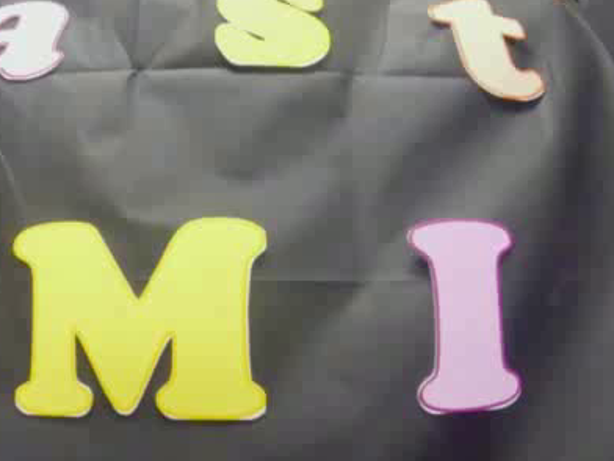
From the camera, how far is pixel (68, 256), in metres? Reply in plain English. The range from the camera to pixel (68, 256) is 0.674 m.
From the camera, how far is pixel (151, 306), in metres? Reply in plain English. The range from the camera to pixel (151, 306) is 0.668 m.
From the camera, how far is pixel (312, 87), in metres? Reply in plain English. The range from the camera to pixel (312, 87) is 0.812 m.
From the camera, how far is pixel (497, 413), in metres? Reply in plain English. The range from the camera to pixel (497, 413) is 0.677 m.
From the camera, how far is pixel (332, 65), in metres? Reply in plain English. The range from the camera to pixel (332, 65) is 0.839 m.
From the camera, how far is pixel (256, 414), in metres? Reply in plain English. The range from the camera to pixel (256, 414) is 0.644 m.
